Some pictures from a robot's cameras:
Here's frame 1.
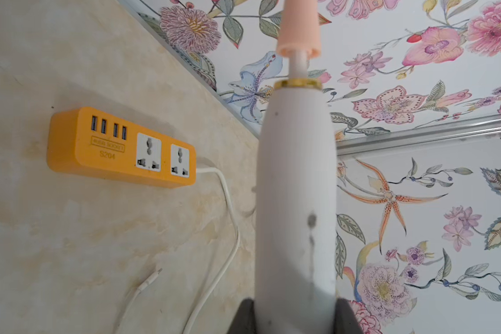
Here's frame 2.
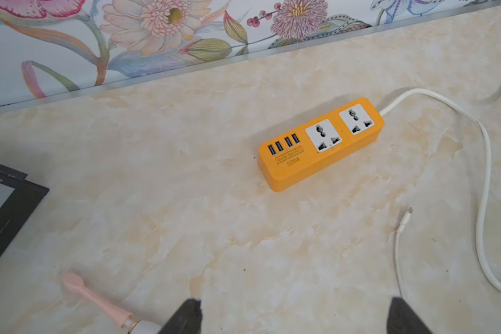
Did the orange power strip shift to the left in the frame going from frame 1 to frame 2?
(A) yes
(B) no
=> B
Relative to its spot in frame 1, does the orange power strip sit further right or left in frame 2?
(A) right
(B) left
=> A
